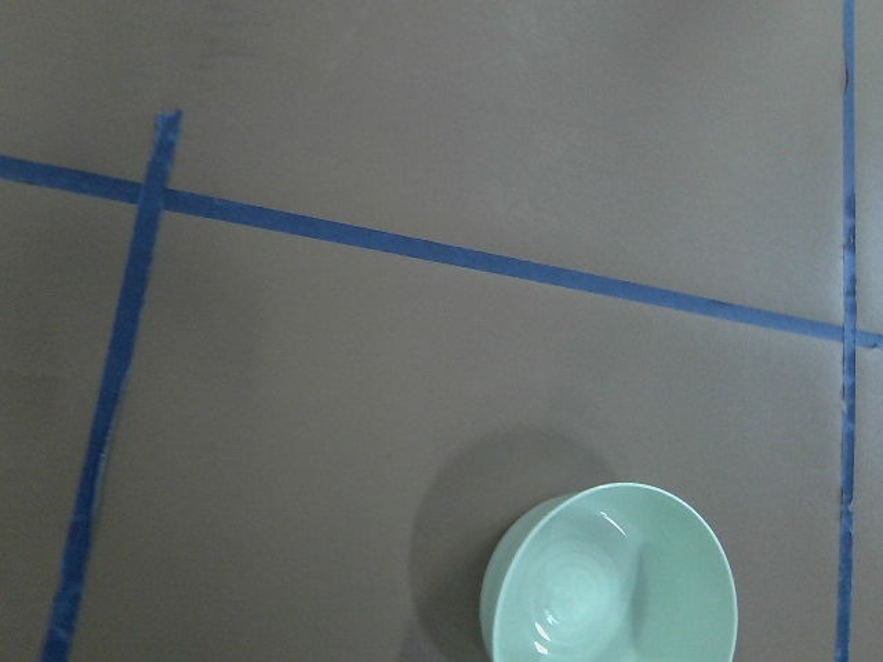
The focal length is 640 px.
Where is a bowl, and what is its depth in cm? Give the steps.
Position in the image: (611, 573)
Opposite edges: (486, 572), (730, 572)
Size in pixels = 730 - 486 = 244 px
Real size: about 10.6 cm
Depth = focal length * real size / size in pixels = 640 * 10.6 / 244 = 27.8 cm
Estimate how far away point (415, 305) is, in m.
0.28
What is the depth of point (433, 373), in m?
0.28
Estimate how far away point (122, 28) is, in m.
0.26
